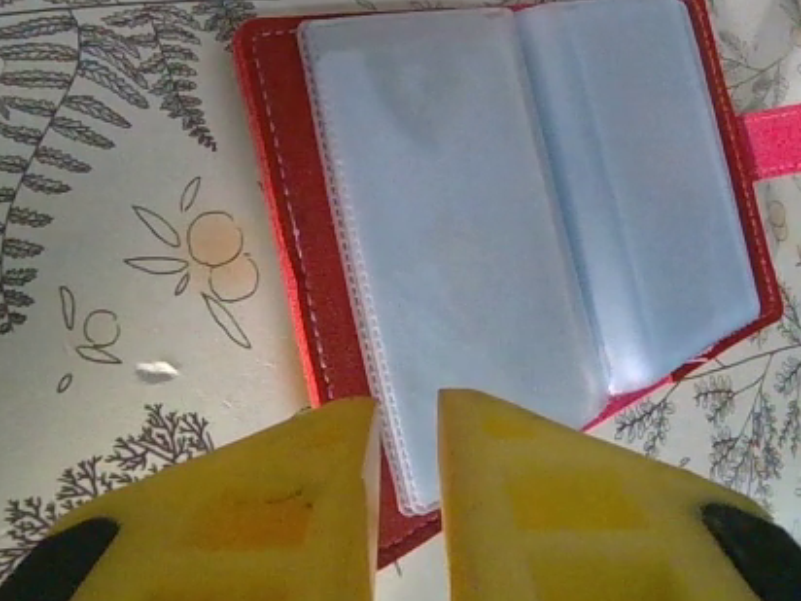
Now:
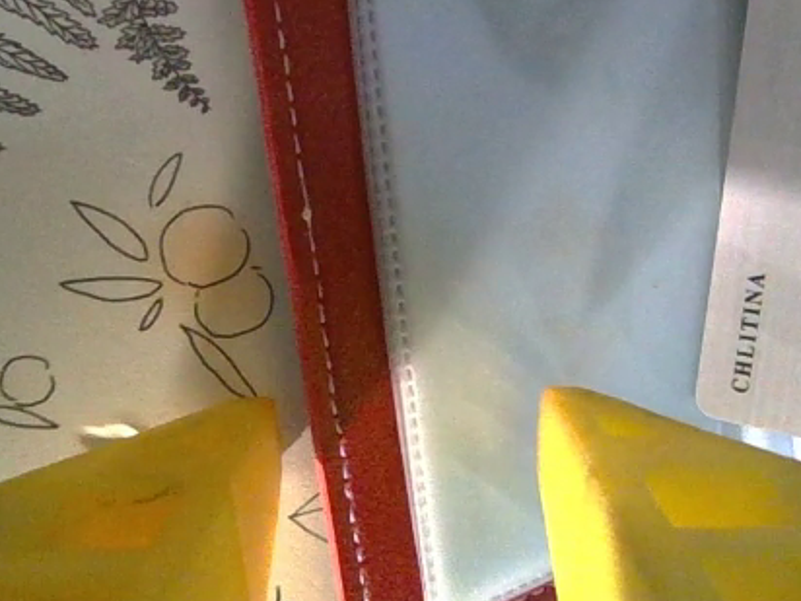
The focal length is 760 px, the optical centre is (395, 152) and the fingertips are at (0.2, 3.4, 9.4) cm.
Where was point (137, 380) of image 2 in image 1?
[173, 330]
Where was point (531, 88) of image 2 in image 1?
[420, 151]
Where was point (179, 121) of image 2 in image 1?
[199, 156]
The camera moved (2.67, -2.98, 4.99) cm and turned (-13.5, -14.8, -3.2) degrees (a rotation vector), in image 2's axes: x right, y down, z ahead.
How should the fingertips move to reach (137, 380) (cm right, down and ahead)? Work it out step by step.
In image 1: (173, 330)
Lens distortion: small
Corrected for the turn = (173, 330) rotated by (13.5, 14.8, 3.2) degrees = (375, 137)
Parallax in y = 137 - 380 = -243 px
Pixels from centre = 137 - 152 = -15 px
Depth = (focal length · move down - pixels from centre · move ahead) / parallax = (760 · (-2.98) - (-15) · 4.99) / (-243) = (-2264.8 - (-74.85)) / (-243) = -2189.95 / (-243) = 9.0 cm
Right of the camera = (x - centre x) · depth / focal length = (137 - 395) · 9.0 / 760 = -3.1 cm
Down from the camera = (y - centre y) · depth / focal length = (380 - 152) · 9.0 / 760 = 2.7 cm
From the fingertips = (right, down, depth) - fingertips = (-3.1, 2.7, 9.0) - (0.2, 3.4, 9.4) = (-3.3, -0.7, -0.4) cm
Would the fingertips close on that exact spot? maybe
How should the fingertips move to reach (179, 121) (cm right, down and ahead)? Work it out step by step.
In image 1: (199, 156)
Lens distortion: small
Corrected for the turn = (199, 156) rotated by (13.5, 14.8, 3.2) degrees = (403, -30)
Parallax in x = 403 - 179 = 224 px
Pixels from centre = 403 - 395 = 8 px
Depth = (focal length · move right - pixels from centre · move ahead) / parallax = (760 · 2.67 - 8 · 4.99) / 224 = (2029.2 - 39.92) / 224 = 1989.28 / 224 = 8.9 cm
Right of the camera = (x - centre x) · depth / focal length = (179 - 395) · 8.9 / 760 = -2.5 cm
Down from the camera = (y - centre y) · depth / focal length = (121 - 152) · 8.9 / 760 = -0.4 cm
From the fingertips = (right, down, depth) - fingertips = (-2.5, -0.4, 8.9) - (0.2, 3.4, 9.4) = (-2.7, -3.8, -0.5) cm
Would the fingertips close on that exact spot? no
